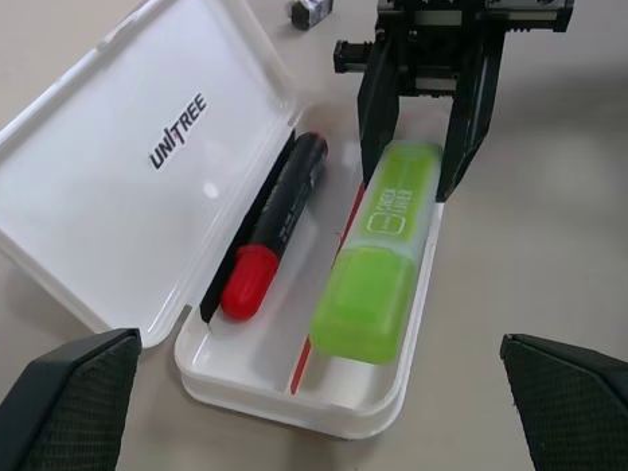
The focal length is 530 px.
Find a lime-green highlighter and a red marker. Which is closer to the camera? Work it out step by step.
Lime-green highlighter: pixel (363, 306), depth ≈ 17.6 cm
Red marker: pixel (258, 257), depth ≈ 23.3 cm
Compare the depths: 17.6 < 23.3
Answer: lime-green highlighter
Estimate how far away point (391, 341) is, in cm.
17.2
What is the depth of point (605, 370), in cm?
7.5
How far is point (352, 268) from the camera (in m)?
0.187
